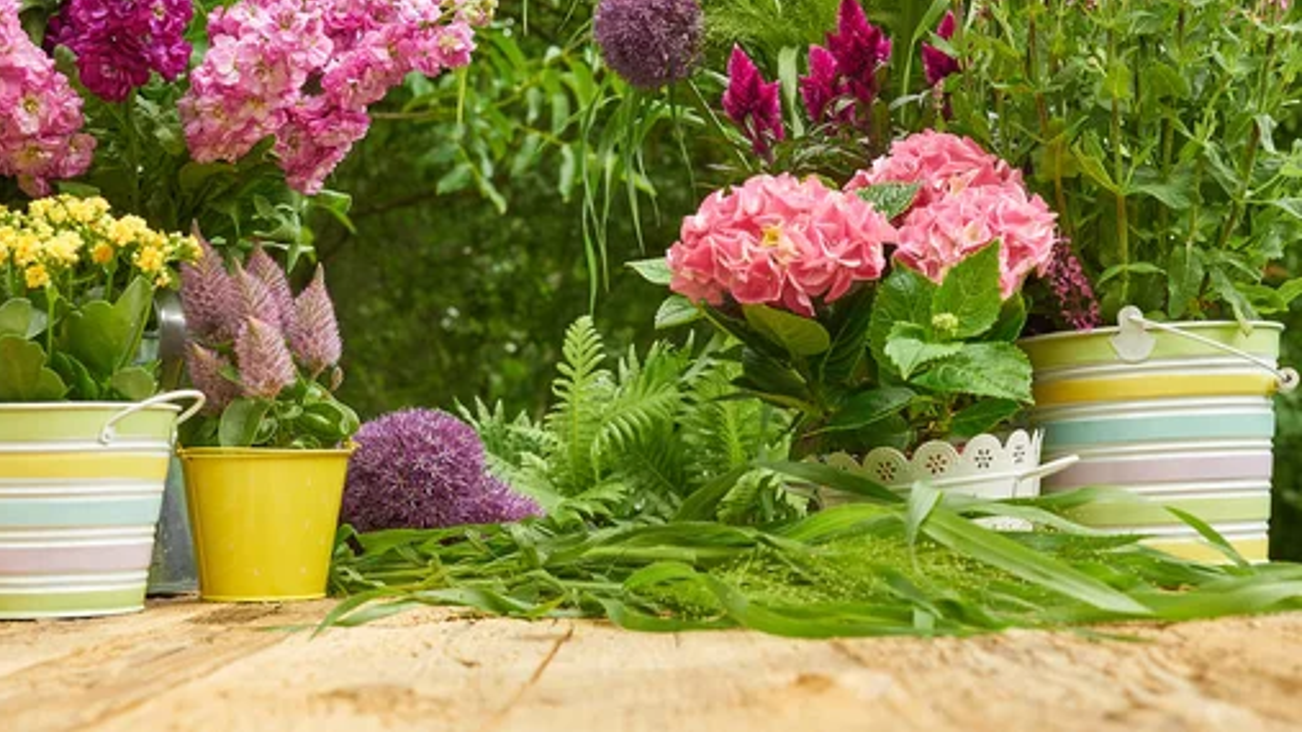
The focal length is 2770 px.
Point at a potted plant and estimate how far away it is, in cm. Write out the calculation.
Location: (879, 309)
Edges: (710, 196), (1038, 443)
Apparent size = √((1038 - 710)² + (443 - 196)²) = 411 px
Physical size ≈ 28.1 cm
Depth = focal length · physical size / apparent size = 2770 · 28.1 / 411 = 189.4 cm
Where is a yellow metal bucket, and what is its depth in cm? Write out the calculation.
Location: (263, 520)
Edges: (245, 602), (281, 450)
Apparent size = √((281 - 245)² + (602 - 450)²) = 156 px
Physical size ≈ 10.8 cm
Depth = focal length · physical size / apparent size = 2770 · 10.8 / 156 = 191.8 cm
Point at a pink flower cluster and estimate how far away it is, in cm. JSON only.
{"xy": [327, 44], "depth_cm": 193.3}
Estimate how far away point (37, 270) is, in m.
1.799
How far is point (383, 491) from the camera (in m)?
2.056
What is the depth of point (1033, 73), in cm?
196.3
